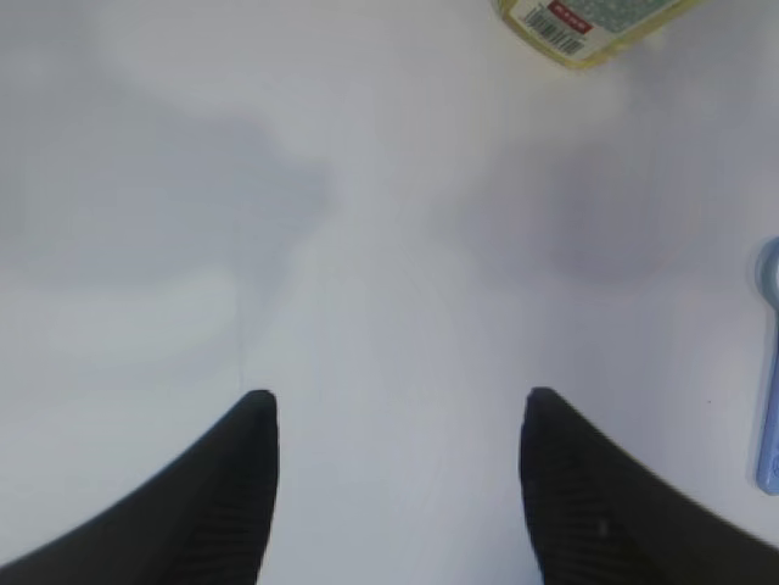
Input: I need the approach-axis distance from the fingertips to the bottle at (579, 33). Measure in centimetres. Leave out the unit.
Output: 15.6
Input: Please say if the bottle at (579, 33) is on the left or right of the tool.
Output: right
